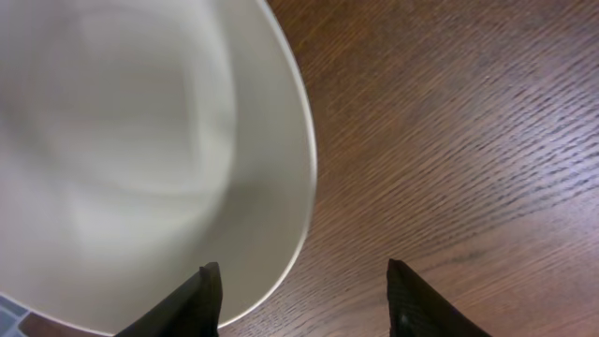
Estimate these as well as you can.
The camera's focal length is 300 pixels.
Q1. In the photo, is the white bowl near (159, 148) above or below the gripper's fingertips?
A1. Above

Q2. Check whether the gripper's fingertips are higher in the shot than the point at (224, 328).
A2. Yes

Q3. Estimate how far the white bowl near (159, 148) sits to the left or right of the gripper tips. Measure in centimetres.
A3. Left 7.7 cm

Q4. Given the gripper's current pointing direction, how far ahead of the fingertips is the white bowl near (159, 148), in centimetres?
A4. 8.5 cm

